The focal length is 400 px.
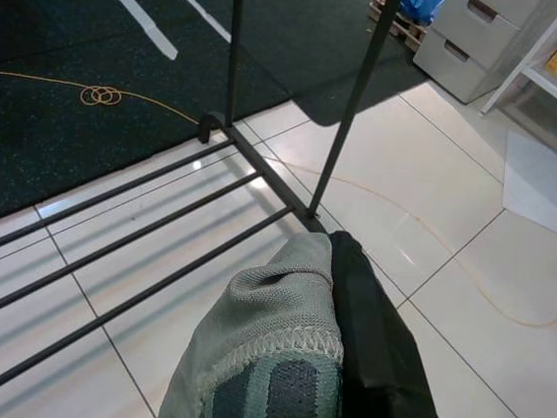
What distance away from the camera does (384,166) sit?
3.646 ft

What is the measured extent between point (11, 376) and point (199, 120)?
26.73 inches

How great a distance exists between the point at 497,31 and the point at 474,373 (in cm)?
99.6

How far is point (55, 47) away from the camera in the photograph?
107.9 centimetres

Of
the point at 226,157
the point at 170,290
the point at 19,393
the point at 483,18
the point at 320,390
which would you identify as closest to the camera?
the point at 320,390

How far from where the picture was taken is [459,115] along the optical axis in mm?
1314

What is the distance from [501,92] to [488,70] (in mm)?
87

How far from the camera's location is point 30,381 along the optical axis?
2.191ft

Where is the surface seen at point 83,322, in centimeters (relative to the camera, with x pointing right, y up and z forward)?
(-35.0, -20.5, 73.1)

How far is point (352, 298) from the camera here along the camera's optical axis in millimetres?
75

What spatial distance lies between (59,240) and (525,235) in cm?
116.3

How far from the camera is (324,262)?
87 mm

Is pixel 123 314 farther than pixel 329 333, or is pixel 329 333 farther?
pixel 123 314

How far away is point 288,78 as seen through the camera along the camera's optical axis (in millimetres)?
1211

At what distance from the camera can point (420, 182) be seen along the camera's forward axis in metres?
1.10

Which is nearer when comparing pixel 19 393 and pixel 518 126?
pixel 19 393

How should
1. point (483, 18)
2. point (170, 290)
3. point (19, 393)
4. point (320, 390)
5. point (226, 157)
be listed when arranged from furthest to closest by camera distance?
point (483, 18), point (226, 157), point (170, 290), point (19, 393), point (320, 390)

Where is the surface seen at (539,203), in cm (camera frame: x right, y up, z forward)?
(79.1, 1.7, 116.5)

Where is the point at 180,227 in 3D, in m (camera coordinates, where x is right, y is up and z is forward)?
(-0.211, -0.039, 0.877)

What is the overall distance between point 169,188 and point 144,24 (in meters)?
0.60

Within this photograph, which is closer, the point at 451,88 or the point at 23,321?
the point at 23,321

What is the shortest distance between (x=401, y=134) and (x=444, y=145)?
143 millimetres

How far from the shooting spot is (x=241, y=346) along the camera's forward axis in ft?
0.23
